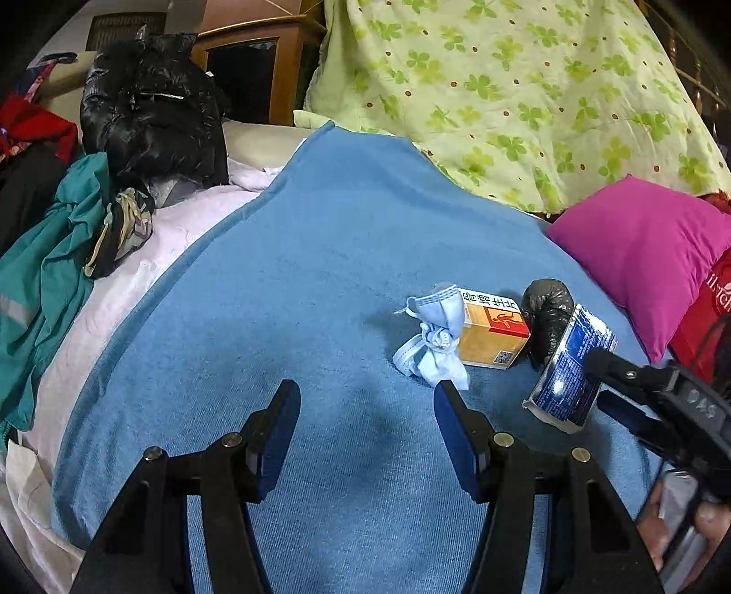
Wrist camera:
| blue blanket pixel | (283, 283) |
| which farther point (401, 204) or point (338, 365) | point (401, 204) |
